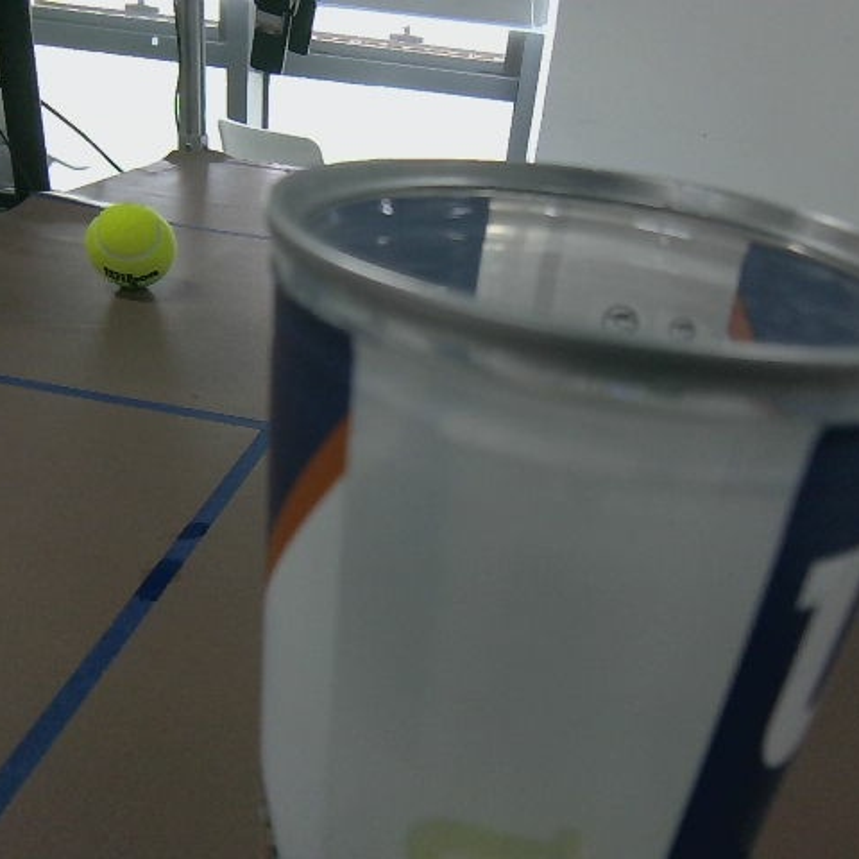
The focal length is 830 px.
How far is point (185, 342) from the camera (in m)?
0.595
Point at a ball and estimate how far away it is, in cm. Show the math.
Position in the image: (131, 246)
Edge pixels: (102, 273), (160, 215)
Size in the image = sqrt((160 - 102)^2 + (273 - 215)^2) = 82 px
Real size: about 6.5 cm
Depth = focal length * real size / size in the image = 830 * 6.5 / 82 = 65.8 cm
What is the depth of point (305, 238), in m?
0.117
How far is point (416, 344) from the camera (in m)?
0.108
